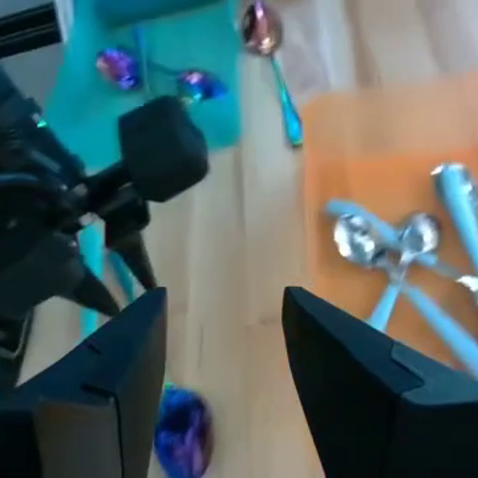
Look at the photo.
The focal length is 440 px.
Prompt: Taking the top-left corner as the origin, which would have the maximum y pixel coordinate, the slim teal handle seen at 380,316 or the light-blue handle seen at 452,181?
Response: the slim teal handle

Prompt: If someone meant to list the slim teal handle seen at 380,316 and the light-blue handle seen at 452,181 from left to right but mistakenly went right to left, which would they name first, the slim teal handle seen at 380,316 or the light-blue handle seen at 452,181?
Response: the light-blue handle

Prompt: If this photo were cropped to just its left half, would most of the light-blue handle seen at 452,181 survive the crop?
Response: no

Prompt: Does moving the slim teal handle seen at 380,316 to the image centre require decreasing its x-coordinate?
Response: yes

